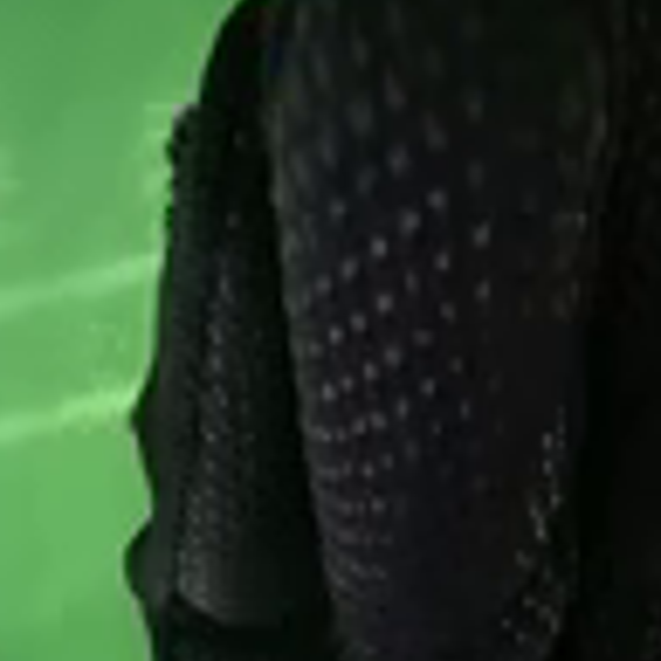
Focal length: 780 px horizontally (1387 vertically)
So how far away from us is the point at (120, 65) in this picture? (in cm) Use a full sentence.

The camera sees the point at (120, 65) at a depth of 115.3 centimeters.

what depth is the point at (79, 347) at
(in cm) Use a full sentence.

The camera is separated from the point at (79, 347) by 121.5 centimeters.

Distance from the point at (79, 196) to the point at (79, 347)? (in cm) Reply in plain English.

Straight-line distance, the point at (79, 347) to the point at (79, 196): 12.3 centimeters.

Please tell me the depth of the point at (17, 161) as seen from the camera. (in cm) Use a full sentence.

The distance between the camera and the point at (17, 161) comes out to 117.3 centimeters.

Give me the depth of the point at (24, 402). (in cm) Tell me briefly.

The point at (24, 402) sits 122.9 centimeters from the camera.

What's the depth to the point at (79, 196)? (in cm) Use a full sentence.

The point at (79, 196) appears at a camera distance of 118.0 centimeters.

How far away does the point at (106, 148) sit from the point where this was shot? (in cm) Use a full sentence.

The photo places the point at (106, 148) at a depth of 116.9 centimeters.

